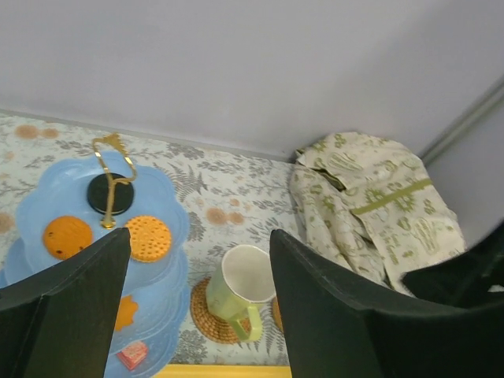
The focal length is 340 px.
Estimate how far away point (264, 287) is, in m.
0.46
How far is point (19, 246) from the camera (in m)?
0.37
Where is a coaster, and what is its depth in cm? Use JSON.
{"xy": [214, 327], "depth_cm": 50.0}
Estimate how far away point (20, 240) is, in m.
0.38
